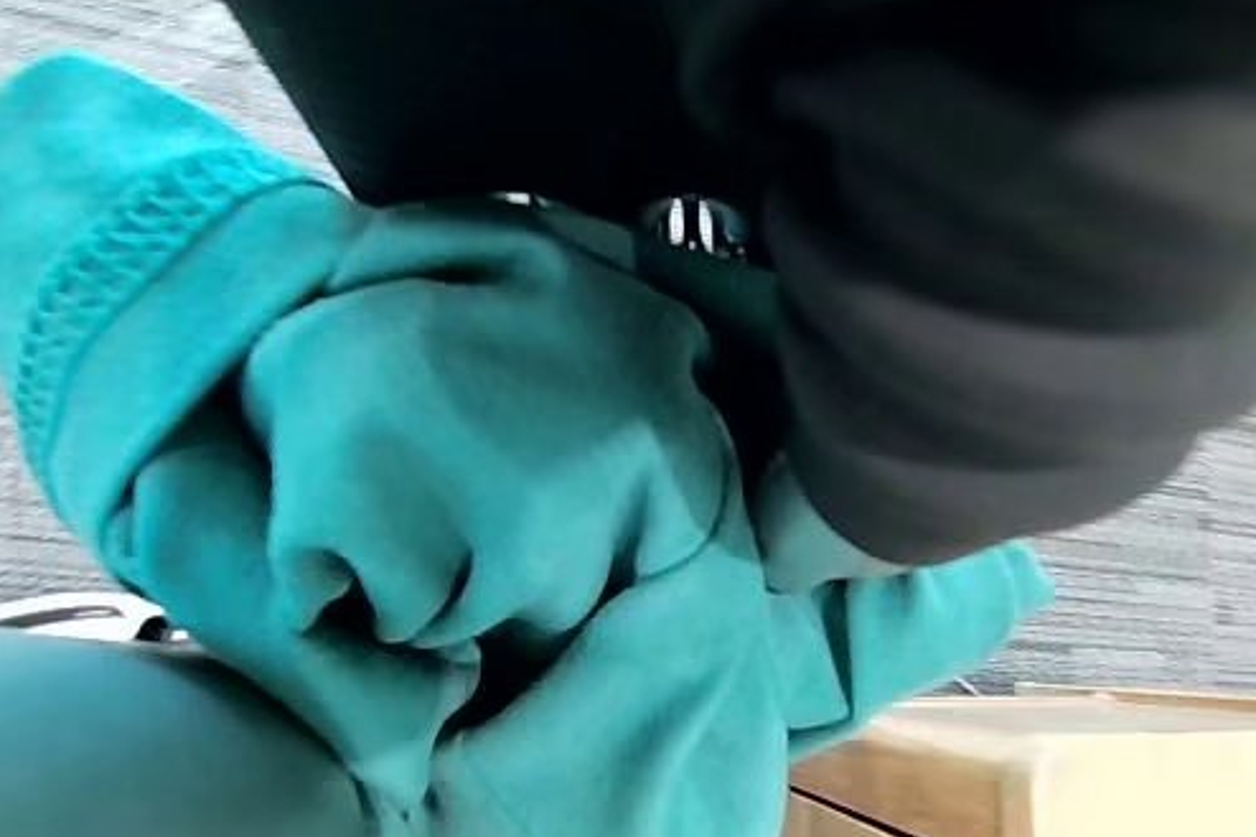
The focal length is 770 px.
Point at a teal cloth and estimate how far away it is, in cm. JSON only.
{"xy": [408, 451], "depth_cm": 7.3}
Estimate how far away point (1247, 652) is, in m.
0.927
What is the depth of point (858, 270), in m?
0.064
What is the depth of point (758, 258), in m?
0.095
